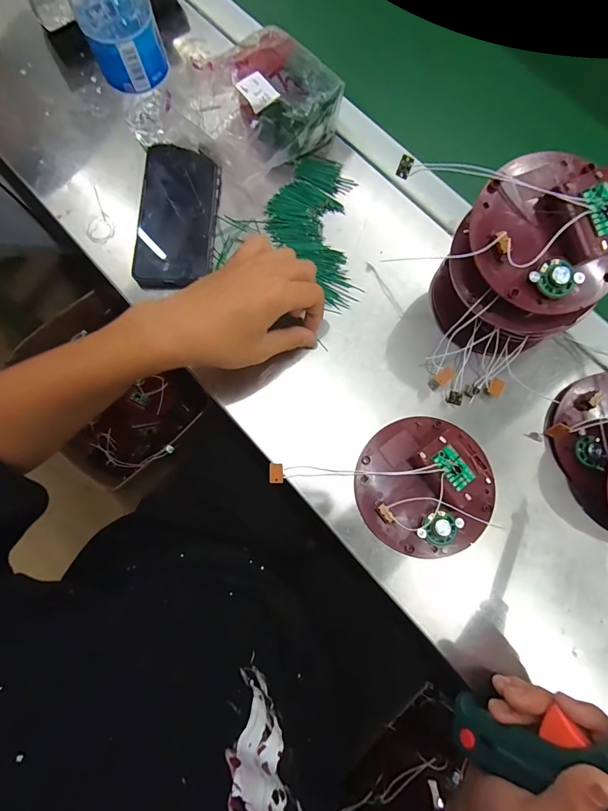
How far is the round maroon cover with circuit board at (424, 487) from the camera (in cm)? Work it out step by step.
Edges: (353, 489), (496, 489)
Actual span ~ 12.6 cm
Span in the image = 496 - 353 = 143 px
Focal length ~ 370 px
Depth = focal length * actual span / span in the image = 370 * 12.6 / 143 = 32.6 cm
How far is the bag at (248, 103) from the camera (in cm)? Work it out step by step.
Edges: (198, 144), (343, 88)
Actual span ~ 16.2 cm
Span in the image = sqrt((343 - 198)**2 + (144 - 88)**2) = 155 px
Depth = focal length * actual span / span in the image = 370 * 16.2 / 155 = 38.7 cm
